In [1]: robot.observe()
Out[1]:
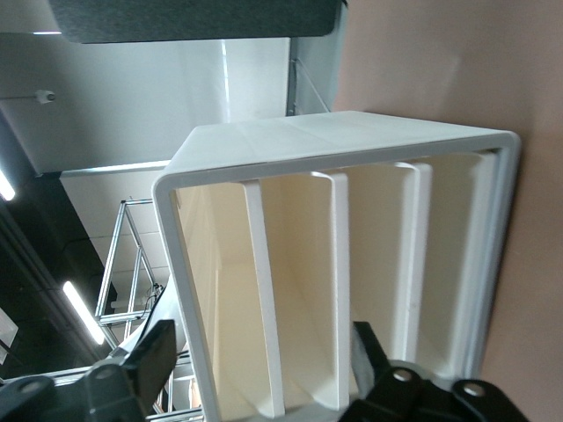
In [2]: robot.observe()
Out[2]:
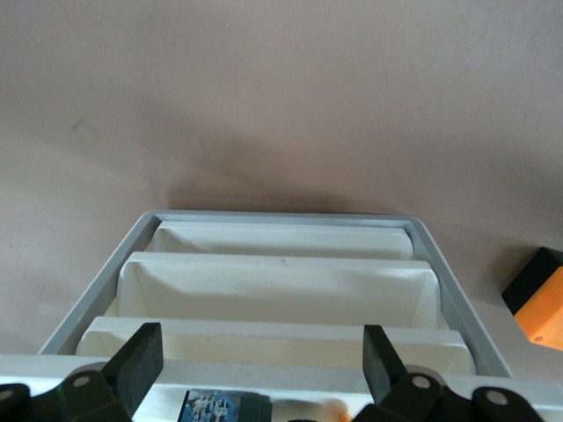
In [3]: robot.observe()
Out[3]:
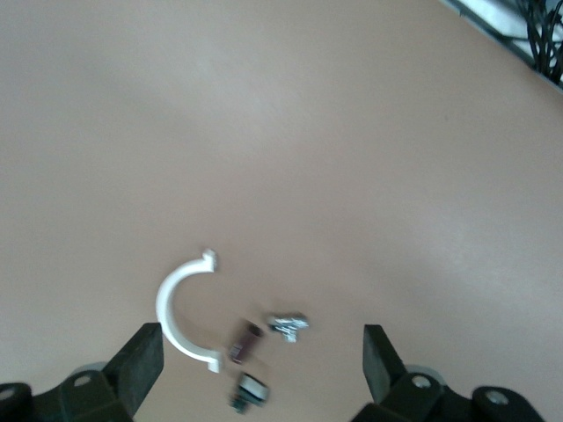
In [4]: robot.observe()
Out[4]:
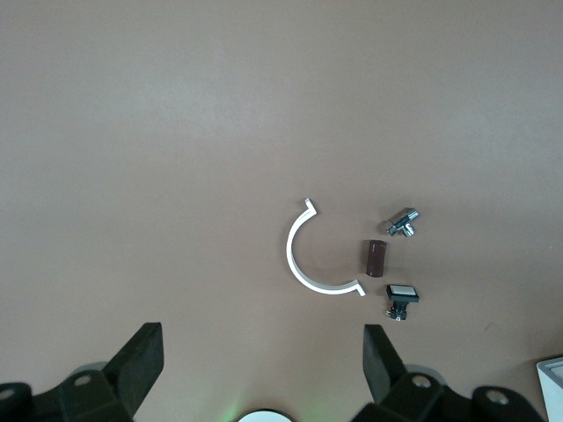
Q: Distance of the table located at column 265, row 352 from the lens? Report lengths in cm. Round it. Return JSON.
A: {"estimate_cm": 67}
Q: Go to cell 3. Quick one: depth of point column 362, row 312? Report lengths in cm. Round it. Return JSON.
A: {"estimate_cm": 54}
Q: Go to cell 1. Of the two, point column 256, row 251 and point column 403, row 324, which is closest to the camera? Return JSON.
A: {"estimate": "point column 256, row 251"}
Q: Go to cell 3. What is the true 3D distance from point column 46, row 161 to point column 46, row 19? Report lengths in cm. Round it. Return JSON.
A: {"estimate_cm": 22}
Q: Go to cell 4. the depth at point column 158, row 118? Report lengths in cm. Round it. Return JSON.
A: {"estimate_cm": 60}
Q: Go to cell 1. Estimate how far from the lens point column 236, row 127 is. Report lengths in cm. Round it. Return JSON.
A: {"estimate_cm": 48}
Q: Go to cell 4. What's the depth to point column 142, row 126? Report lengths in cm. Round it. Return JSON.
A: {"estimate_cm": 60}
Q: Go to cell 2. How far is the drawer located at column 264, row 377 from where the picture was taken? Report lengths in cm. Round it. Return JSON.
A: {"estimate_cm": 17}
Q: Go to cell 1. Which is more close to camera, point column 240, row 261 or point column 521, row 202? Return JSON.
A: {"estimate": "point column 521, row 202"}
